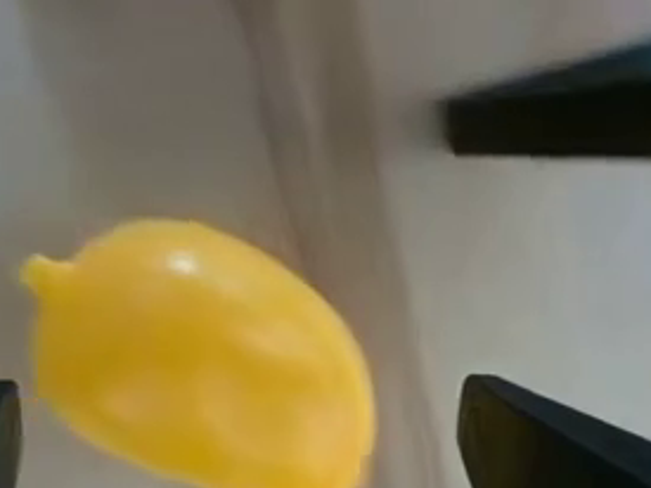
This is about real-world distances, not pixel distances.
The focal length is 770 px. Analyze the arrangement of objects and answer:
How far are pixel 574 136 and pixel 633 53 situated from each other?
0.054 m

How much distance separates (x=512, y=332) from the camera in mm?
161

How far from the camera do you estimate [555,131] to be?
12.3cm

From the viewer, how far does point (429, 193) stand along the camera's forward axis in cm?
15.2

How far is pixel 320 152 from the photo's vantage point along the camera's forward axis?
0.144 meters

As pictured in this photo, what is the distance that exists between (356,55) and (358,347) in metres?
0.054

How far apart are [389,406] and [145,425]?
5.6 cm

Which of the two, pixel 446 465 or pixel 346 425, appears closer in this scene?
pixel 346 425

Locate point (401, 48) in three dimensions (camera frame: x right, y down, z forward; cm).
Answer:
(1.3, -3.5, 14.7)

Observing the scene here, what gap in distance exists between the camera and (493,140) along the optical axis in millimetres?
142

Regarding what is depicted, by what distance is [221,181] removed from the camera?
13.9 cm

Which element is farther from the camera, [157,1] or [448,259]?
[448,259]

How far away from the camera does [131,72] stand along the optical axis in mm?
132

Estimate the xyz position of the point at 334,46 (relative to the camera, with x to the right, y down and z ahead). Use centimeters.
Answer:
(0.1, -3.5, 14.3)

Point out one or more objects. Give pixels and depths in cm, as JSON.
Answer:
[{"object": "yellow fruit", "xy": [202, 401], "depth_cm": 11.5}]

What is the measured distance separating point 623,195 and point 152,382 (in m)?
0.102

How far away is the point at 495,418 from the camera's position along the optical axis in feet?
0.357

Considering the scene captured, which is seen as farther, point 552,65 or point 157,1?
point 552,65
